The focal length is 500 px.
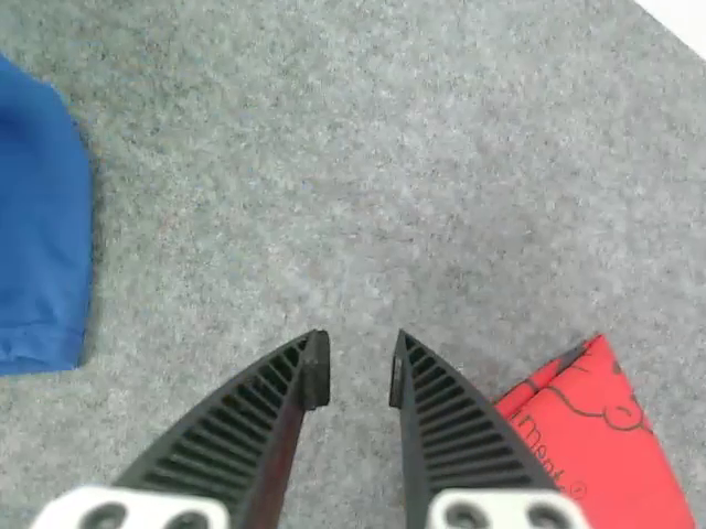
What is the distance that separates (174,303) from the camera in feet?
0.908

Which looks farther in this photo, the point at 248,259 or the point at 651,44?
the point at 651,44

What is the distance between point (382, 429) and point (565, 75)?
0.279 meters

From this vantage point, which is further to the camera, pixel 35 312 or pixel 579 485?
pixel 579 485

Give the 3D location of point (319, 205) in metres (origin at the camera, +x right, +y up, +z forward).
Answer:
(-0.027, 0.036, 0.303)

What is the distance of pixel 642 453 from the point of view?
33.4 centimetres

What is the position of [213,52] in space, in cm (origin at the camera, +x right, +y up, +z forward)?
(-8.8, 12.4, 29.1)

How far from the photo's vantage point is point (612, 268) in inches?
14.19

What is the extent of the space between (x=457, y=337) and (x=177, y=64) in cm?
23.6

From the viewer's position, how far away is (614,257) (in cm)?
36.2

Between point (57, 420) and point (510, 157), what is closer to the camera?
point (57, 420)

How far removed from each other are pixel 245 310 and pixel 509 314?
0.567 feet

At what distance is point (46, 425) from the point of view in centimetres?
25.6

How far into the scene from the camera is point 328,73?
310 millimetres

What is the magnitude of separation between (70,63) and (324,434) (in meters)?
0.252

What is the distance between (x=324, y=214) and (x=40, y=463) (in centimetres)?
20.0

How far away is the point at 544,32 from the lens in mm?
358

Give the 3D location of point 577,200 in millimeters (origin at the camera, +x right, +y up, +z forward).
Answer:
(153, 46, 356)

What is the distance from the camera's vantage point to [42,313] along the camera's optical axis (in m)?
0.258

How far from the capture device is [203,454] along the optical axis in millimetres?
86

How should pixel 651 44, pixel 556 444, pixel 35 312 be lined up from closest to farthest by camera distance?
pixel 35 312 → pixel 556 444 → pixel 651 44

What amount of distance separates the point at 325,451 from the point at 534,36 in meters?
0.315

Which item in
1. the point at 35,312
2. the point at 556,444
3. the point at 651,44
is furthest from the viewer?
the point at 651,44
